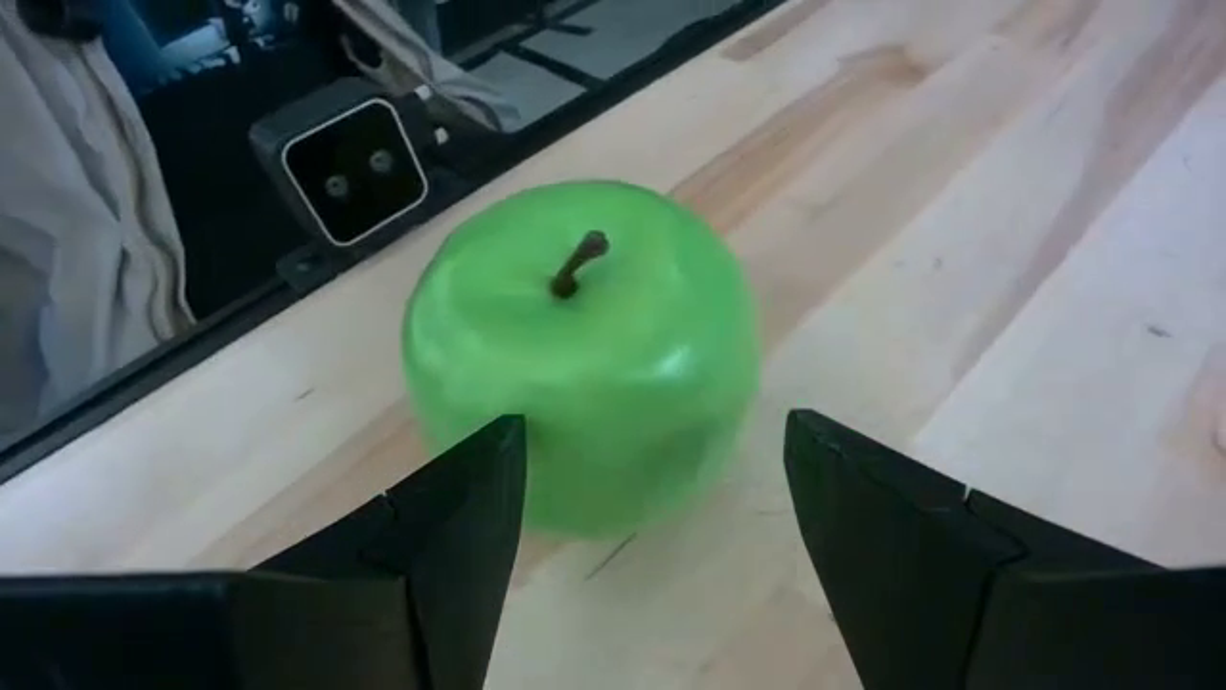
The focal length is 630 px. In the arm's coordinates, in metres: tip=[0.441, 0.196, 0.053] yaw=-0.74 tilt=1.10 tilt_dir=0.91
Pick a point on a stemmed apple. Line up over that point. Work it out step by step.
Stemmed apple: pixel (581, 355)
Spot straight below the gripper: (678, 507)
Offset right in the picture: about -0.014 m
Offset up in the picture: about 0.016 m
Picture right, in the arm's axes = (cos(yaw), sin(yaw)) = (cos(-0.74), sin(-0.74)) = (0.738, -0.674)
Picture up, in the arm's axes = (-sin(yaw), cos(yaw)) = (0.674, 0.738)
Move = offset right * picture right + offset up * picture up = -0.014 * (0.738, -0.674) + 0.016 * (0.674, 0.738) = (0.000, 0.021) m
Goal = tip + move = (0.441, 0.196) + (0.000, 0.021) = (0.441, 0.217) m
Length of the move = sqrt(0.000^2 + 0.021^2) = 0.021 m
Lined up to begin with (within 0.02 m)? 0.021 >= 0.02, so no
